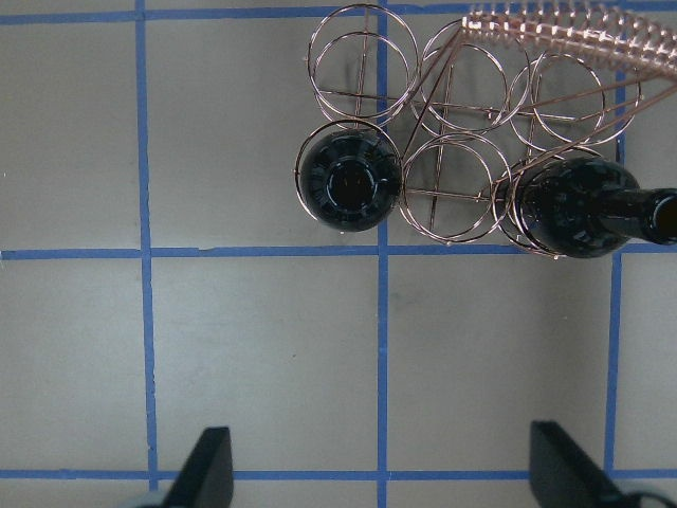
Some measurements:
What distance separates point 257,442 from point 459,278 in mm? Just about 273 mm.
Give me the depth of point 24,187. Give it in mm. 502 mm.
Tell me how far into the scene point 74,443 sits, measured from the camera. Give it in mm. I'd estimate 521 mm.
